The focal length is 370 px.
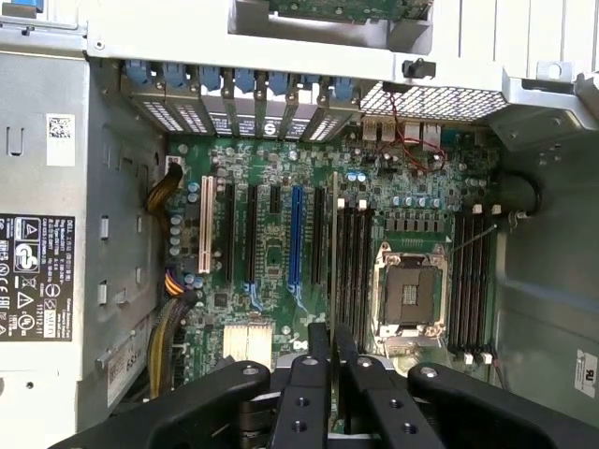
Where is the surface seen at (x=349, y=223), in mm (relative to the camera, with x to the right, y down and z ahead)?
(49, -6, 352)

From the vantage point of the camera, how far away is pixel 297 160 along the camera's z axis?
34.8 centimetres

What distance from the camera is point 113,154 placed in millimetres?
224

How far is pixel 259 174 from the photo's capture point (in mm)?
344

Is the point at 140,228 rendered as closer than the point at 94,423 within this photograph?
No

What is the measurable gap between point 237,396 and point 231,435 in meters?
0.013

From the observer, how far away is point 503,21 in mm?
397

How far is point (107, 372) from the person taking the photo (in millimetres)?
229

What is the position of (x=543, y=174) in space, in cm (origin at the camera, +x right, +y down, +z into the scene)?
(21.5, -4.8, 32.1)

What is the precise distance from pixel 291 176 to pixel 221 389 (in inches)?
10.68

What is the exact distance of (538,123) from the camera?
270 mm

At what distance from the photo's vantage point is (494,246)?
37.3 centimetres

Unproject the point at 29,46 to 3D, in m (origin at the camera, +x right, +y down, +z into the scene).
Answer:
(-0.132, -0.090, 0.179)

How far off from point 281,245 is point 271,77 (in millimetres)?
172

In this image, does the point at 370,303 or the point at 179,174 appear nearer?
the point at 179,174

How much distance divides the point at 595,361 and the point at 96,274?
1.140 ft

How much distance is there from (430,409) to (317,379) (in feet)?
0.104

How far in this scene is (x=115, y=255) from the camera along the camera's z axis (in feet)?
0.770

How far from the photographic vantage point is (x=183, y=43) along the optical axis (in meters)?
0.186

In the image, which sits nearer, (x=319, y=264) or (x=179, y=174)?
(x=179, y=174)

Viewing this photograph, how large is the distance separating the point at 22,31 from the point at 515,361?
1.461ft

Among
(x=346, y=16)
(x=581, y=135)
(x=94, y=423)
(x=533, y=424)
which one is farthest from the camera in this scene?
(x=346, y=16)

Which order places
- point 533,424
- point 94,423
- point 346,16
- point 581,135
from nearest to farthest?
point 533,424 → point 94,423 → point 581,135 → point 346,16
